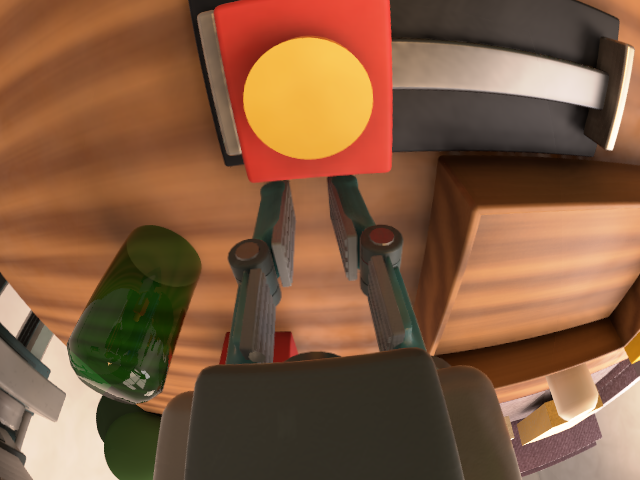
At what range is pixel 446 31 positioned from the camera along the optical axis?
103 mm

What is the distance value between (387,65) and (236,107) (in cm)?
4.2

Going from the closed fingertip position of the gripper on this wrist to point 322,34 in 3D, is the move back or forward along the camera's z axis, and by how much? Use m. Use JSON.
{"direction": "back", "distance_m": 0.071}

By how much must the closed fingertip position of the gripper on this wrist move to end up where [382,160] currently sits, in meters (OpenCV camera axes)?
(0.022, -0.013, -0.048)

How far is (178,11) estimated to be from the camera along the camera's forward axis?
0.334 feet

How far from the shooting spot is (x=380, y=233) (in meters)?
0.103

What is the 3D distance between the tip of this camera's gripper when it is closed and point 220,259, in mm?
93

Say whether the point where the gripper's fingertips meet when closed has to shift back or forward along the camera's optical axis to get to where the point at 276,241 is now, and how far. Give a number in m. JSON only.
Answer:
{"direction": "back", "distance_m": 0.029}

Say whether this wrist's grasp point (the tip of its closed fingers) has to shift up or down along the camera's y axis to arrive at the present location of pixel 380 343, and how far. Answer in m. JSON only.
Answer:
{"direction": "down", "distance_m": 0.043}

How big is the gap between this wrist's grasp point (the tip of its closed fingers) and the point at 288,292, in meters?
0.099

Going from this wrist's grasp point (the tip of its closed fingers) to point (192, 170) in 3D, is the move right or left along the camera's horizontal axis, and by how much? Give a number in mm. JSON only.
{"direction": "left", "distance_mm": 67}

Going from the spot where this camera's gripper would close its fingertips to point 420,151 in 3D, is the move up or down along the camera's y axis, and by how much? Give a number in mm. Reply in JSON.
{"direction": "up", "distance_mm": 33}

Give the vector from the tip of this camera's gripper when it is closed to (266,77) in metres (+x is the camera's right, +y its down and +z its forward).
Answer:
(-0.009, -0.026, -0.074)

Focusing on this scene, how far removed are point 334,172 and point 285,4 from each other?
0.165ft

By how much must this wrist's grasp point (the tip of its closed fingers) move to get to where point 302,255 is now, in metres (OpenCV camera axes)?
(-0.008, 0.020, 0.060)

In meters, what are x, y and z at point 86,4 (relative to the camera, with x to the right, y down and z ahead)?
(-0.117, -0.118, 0.090)

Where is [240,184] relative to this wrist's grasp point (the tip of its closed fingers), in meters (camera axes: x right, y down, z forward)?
(-0.040, -0.020, 0.027)

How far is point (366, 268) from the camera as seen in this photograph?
0.347ft

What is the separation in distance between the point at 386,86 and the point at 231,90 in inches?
1.64

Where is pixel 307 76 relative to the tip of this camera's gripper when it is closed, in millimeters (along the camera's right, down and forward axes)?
(0, -26, -74)
